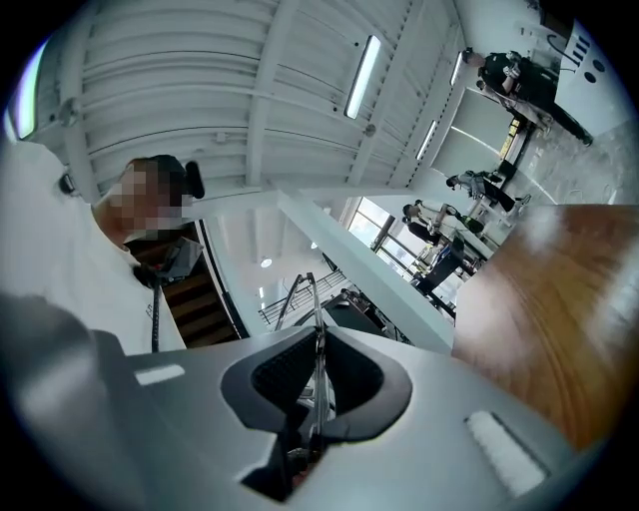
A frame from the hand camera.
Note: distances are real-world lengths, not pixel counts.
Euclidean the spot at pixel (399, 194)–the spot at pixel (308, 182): 11.7 ft
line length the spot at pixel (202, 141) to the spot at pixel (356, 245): 5.9 ft
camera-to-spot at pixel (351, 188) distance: 8.8 ft
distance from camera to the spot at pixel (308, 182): 7.0 ft
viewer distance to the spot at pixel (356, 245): 4.1 ft
